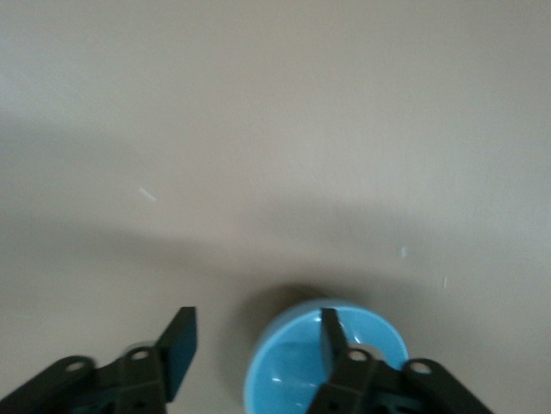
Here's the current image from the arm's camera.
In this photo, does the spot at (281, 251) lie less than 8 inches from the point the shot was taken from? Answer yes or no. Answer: no
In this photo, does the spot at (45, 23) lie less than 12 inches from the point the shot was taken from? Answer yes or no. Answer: yes
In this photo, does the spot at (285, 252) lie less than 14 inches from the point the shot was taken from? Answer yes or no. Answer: yes
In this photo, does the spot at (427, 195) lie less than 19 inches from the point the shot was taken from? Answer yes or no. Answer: yes
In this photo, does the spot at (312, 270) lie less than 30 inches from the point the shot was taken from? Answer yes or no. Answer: yes
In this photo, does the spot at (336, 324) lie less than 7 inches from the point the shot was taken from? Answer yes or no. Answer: yes
